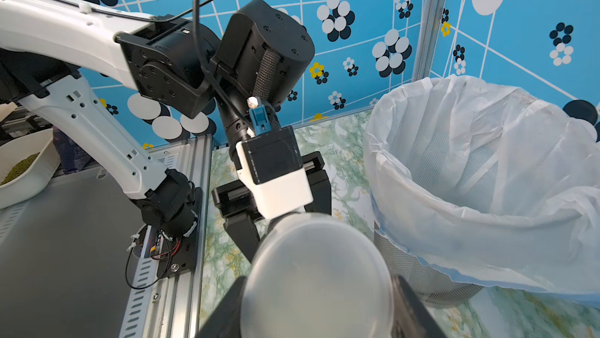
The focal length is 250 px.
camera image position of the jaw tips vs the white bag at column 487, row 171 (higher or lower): lower
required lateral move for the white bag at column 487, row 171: right
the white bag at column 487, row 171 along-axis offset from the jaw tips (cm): 26.9
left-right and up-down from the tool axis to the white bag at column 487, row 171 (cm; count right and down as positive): (27.1, 11.3)
